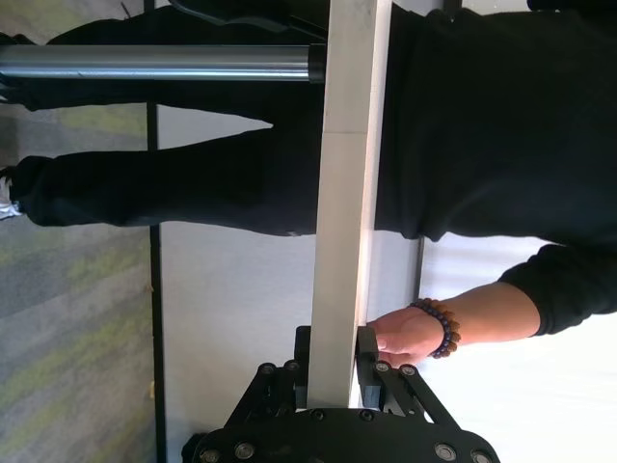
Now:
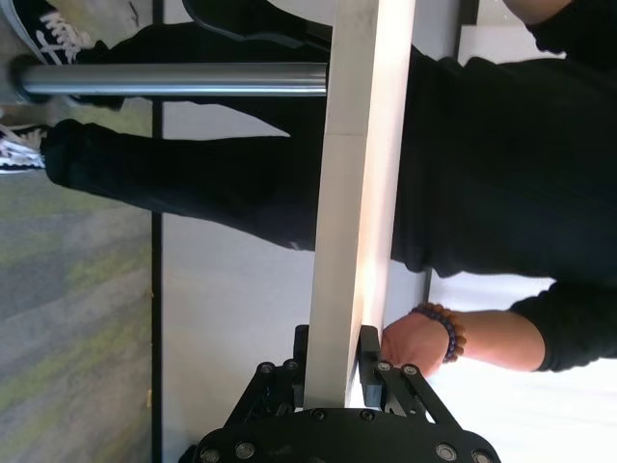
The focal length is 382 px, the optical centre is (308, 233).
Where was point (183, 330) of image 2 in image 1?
[184, 322]
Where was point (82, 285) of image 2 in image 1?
[84, 281]
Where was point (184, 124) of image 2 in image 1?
[178, 121]
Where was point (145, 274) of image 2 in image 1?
[144, 269]
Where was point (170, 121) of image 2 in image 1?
[163, 117]
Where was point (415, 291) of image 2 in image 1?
[407, 278]
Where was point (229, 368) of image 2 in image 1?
[230, 358]
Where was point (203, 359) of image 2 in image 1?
[204, 350]
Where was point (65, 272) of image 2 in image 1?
[67, 268]
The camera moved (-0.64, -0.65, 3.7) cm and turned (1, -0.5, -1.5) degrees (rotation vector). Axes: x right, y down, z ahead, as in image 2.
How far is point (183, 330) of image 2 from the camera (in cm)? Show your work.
Same point in image 1: (184, 322)
Lens distortion: small
Without the rotation = (184, 322) rotated by (-1, 0.5, 1.5) degrees = (185, 326)
Shift in y = 326 − 330 = -4 px, too small to triangulate
Depth ≈ 143.7 cm
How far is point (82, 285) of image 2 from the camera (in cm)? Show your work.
Same point in image 1: (84, 281)
Lens distortion: small
Without the rotation = (84, 281) rotated by (-1, 0.5, 1.5) degrees = (87, 282)
Shift in x = 87 − 82 = 5 px, too small to triangulate
Depth ≈ 108.3 cm
